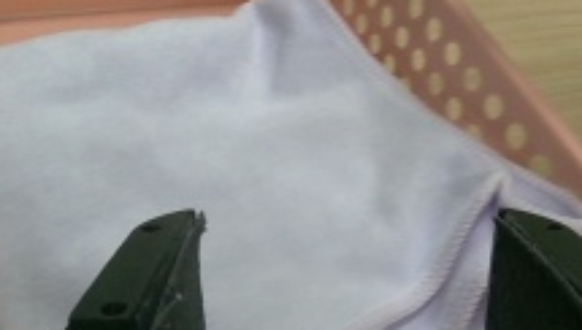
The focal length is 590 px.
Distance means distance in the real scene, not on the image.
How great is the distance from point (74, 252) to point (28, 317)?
23mm

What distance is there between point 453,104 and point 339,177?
59 mm

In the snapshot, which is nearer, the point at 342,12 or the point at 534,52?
the point at 342,12

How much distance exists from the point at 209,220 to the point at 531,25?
0.299 m

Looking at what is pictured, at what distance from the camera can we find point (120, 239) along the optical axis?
18.4cm

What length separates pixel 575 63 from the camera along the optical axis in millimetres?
385

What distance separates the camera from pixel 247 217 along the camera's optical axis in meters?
0.205

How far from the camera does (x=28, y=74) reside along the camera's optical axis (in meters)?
0.214

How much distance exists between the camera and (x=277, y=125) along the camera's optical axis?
23.7cm

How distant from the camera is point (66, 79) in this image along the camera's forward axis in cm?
21.6

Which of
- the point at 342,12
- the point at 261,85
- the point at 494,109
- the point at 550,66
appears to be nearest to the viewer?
the point at 494,109

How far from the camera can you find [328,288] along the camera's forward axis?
0.607 ft

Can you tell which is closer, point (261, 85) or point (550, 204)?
point (550, 204)

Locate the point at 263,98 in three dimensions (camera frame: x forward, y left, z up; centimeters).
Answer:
(24.9, 1.1, 2.7)

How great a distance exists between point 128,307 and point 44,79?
166mm

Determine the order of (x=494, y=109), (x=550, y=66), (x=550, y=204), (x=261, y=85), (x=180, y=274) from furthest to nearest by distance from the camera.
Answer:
(x=550, y=66)
(x=261, y=85)
(x=494, y=109)
(x=550, y=204)
(x=180, y=274)

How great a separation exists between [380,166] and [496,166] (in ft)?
0.136

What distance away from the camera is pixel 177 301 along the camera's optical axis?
3.31 inches

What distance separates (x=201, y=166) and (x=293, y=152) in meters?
0.036

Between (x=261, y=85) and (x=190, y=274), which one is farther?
(x=261, y=85)

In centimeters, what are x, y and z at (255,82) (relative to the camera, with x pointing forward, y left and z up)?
(25.3, 1.5, 3.4)

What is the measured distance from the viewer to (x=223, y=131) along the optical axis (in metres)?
0.231

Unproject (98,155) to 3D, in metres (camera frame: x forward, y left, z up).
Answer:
(0.203, 0.066, 0.003)
